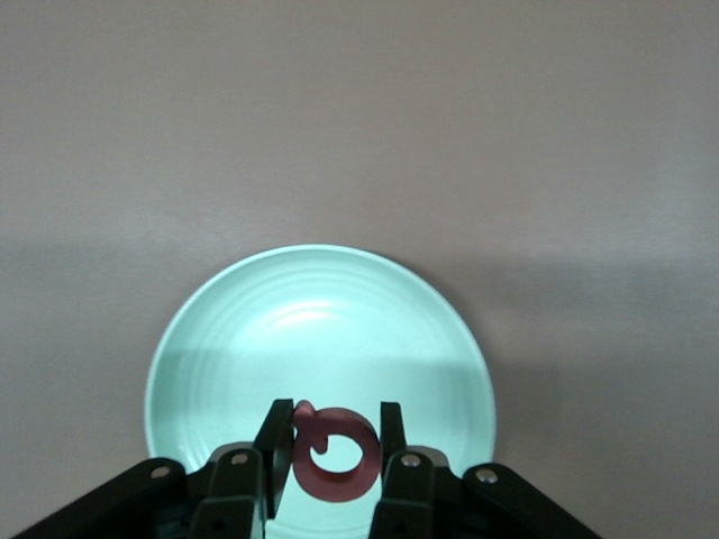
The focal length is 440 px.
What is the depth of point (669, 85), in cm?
25.8
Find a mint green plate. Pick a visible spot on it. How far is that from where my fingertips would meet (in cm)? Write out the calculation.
Where the fingertips would meet: pixel (335, 438), depth ≈ 16.4 cm
Mint green plate: pixel (322, 325), depth ≈ 26.5 cm
Ahead = object depth - fingertip depth = 26.5 - 16.4 = 10.1 cm
Right of the fingertips ≈ -1.4 cm
Down from the fingertips ≈ -3.1 cm
Straight-line distance = √(ahead² + right² + down²) = √(10.1² + (-1.4)² + (-3.1)²) = 10.7 cm
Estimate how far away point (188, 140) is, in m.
0.273
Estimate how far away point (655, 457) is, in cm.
26.4
